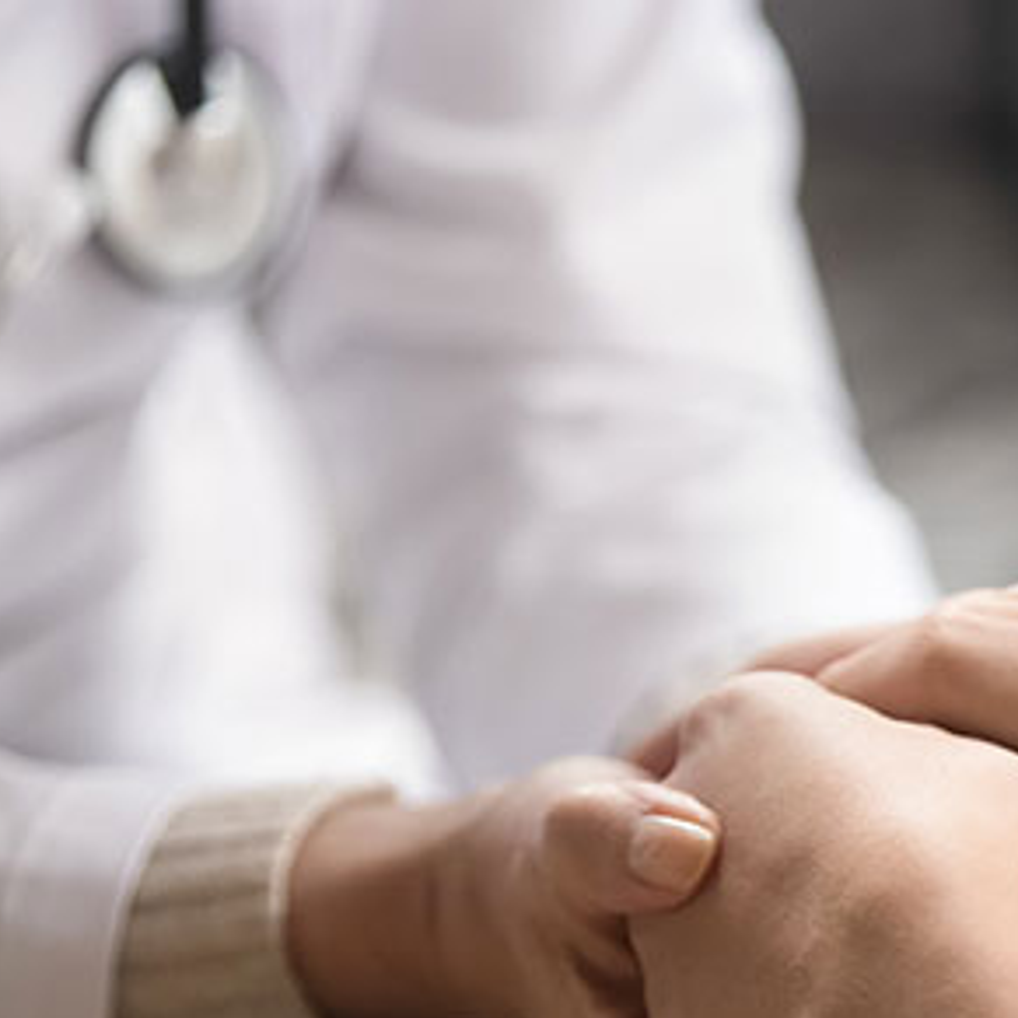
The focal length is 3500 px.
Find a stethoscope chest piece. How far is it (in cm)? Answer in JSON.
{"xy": [190, 176], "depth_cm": 88.2}
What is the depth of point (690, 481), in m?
0.951
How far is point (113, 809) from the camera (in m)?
0.830
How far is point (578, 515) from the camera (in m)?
0.951
